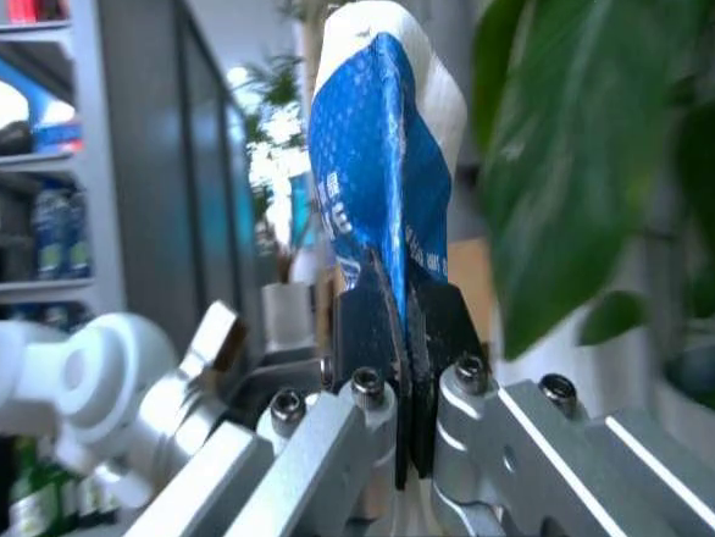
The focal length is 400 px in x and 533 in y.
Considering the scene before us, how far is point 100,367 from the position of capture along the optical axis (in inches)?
12.11

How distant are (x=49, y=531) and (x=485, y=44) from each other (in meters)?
1.243

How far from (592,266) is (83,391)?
14.86 inches

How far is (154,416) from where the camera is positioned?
0.307 meters

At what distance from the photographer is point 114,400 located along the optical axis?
31.1 cm

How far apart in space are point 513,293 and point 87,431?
13.84 inches

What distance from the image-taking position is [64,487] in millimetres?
976

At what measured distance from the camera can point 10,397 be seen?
330 millimetres

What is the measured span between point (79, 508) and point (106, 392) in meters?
0.928

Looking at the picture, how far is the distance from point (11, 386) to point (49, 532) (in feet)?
2.894

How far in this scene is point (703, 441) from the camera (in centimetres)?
35.7

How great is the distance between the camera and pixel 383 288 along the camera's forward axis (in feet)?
0.418

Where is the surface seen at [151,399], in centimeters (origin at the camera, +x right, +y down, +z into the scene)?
(-16.6, 7.9, 31.2)

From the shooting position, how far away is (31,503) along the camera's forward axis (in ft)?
3.042

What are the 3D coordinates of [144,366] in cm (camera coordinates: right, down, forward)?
(-17.6, 6.1, 32.1)

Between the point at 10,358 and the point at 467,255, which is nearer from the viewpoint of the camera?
the point at 10,358

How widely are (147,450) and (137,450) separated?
0.010 m

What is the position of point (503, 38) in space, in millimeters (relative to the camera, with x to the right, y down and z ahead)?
(127, -150, 348)

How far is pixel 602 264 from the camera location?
0.792 feet
